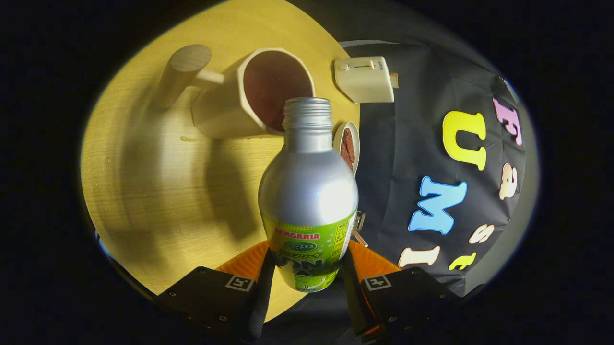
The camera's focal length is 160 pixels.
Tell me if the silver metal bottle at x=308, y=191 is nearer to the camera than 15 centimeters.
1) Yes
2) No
1)
